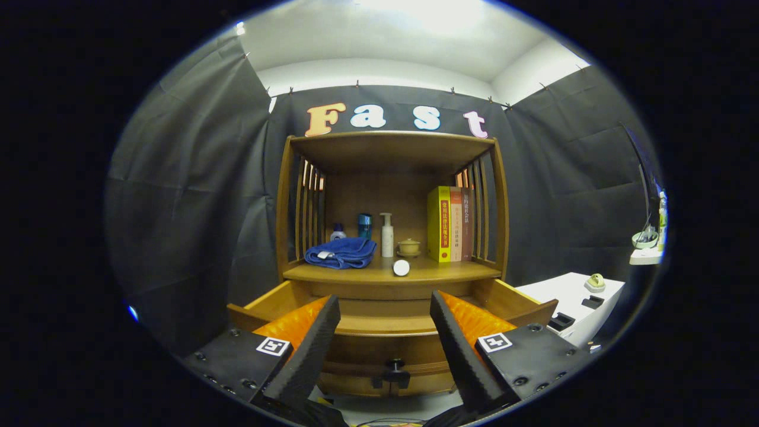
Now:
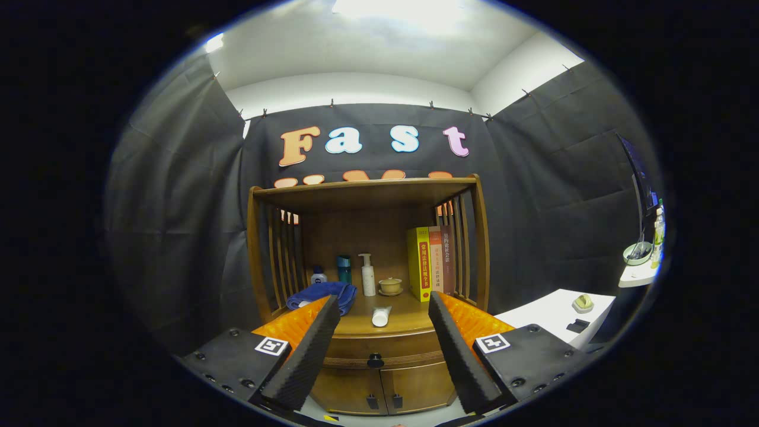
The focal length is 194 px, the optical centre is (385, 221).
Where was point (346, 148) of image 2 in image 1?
[370, 123]
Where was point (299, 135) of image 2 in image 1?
[325, 110]
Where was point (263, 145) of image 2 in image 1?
[289, 118]
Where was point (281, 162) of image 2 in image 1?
[309, 137]
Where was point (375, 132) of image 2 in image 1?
[398, 110]
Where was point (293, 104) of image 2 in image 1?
[320, 83]
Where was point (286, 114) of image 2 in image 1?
[312, 92]
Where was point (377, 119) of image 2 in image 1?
[400, 99]
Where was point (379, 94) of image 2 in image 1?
[406, 76]
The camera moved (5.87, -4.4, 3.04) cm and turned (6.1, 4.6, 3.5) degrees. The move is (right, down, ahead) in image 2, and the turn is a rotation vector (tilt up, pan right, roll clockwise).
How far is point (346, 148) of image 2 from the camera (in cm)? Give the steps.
Match in image 1: (370, 123)
Lens distortion: too large to triangulate
Depth by eye ≈ 126.3 cm
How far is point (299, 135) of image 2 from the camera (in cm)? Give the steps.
Match in image 1: (325, 110)
Lens distortion: too large to triangulate
Depth by eye ≈ 122.4 cm
